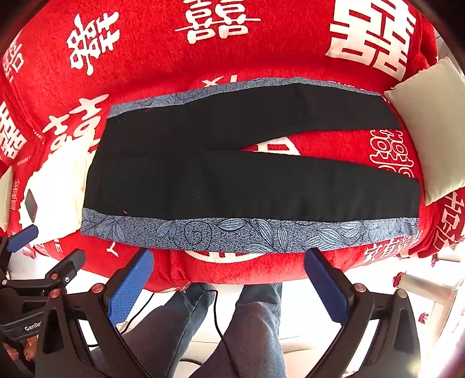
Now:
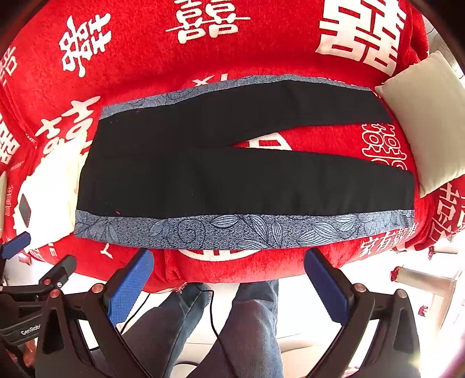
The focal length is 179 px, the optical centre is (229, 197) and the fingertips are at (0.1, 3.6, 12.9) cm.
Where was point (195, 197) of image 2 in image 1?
[201, 200]
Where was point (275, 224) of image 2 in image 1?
[281, 228]
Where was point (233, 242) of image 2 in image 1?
[239, 245]
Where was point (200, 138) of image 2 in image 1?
[208, 140]
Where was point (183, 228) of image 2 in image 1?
[189, 229]
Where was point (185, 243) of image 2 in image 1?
[191, 245]
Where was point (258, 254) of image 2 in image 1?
[263, 258]
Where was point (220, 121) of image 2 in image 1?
[228, 124]
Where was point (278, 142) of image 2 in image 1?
[287, 147]
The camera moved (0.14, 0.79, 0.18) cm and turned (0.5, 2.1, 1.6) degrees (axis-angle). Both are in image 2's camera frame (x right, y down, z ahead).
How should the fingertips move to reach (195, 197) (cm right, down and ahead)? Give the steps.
In image 1: (201, 200)
Lens distortion: small
Without the rotation = (201, 200) rotated by (-0.5, -2.1, -1.6) degrees = (194, 202)
Parallax in y = 202 − 197 = 5 px, too small to triangulate
Depth by eye ≈ 29.9 cm
Right of the camera = (x − centre x) × depth / focal length = (195 − 229) × 29.9 / 179 = -5.7 cm
Down from the camera = (y − centre y) × depth / focal length = (197 − 197) × 29.9 / 179 = 0.0 cm
From the fingertips = (right, down, depth) − fingertips = (-5.7, 0.0, 29.9) − (0.1, 3.6, 12.9) = (-5.8, -3.6, 17.0) cm
Is that point where the fingertips would close? no
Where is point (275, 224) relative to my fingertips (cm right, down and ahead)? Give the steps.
In image 1: (281, 228)
Lens distortion: small
Without the rotation = (281, 228) rotated by (-0.5, -2.1, -1.6) degrees = (275, 228)
Parallax in y = 228 − 224 = 4 px, too small to triangulate
Depth by eye ≈ 28.5 cm
Right of the camera ≈ 7.7 cm
Down from the camera ≈ 4.4 cm
From the fingertips = (right, down, depth) − fingertips = (7.7, 4.4, 28.5) − (0.1, 3.6, 12.9) = (7.6, 0.8, 15.6) cm
Is that point where the fingertips would close? no
